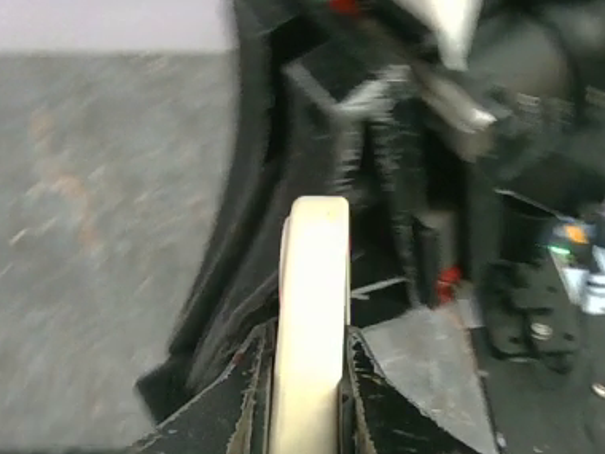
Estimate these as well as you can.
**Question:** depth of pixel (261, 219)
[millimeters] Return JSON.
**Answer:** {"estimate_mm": 178}

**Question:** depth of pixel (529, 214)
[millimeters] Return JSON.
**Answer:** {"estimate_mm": 417}

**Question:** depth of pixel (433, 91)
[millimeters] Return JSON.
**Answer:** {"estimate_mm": 133}

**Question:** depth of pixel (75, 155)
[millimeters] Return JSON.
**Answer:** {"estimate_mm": 531}

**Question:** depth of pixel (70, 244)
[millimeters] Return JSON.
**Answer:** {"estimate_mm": 469}

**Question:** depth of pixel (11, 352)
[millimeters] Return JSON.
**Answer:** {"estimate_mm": 408}

